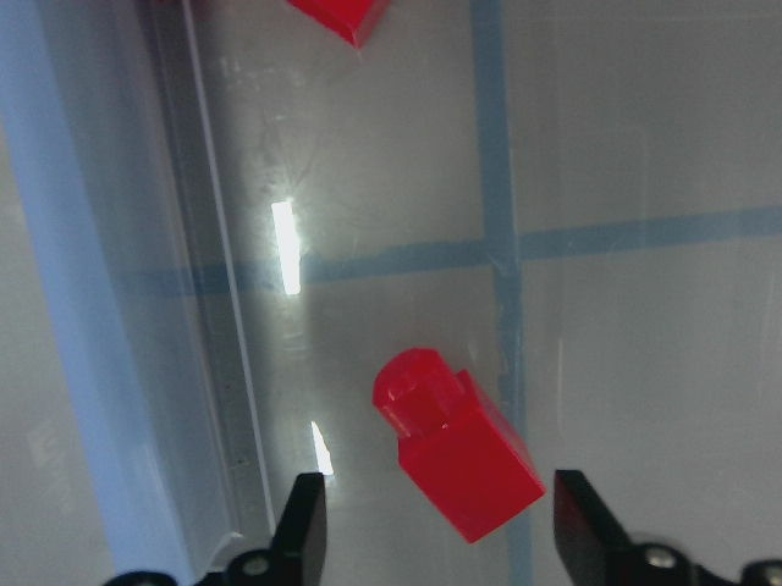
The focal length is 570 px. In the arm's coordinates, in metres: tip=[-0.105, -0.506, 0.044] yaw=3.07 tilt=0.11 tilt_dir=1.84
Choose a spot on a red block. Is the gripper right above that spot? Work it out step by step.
Red block: at (460, 447)
Going straight down, the gripper lands at: (433, 472)
Error right in the picture ≈ 0.008 m
Error up in the picture ≈ 0.008 m
Picture right, in the arm's axes = (cos(yaw), sin(yaw)) = (cos(3.07), sin(3.07)) = (-0.997, 0.072)
Picture up, in the arm's axes = (-sin(yaw), cos(yaw)) = (-0.072, -0.997)
Move = error right · picture right + error up · picture up = 0.008 · (-0.997, 0.072) + 0.008 · (-0.072, -0.997) = (-0.009, -0.007) m
New position = tip + move = (-0.105, -0.506) + (-0.009, -0.007) = (-0.114, -0.513) m
Length of the move = √((-0.009)² + (-0.007)²) = 0.011 m
Lined up (within 0.02 m)? 0.011 < 0.02, so yes
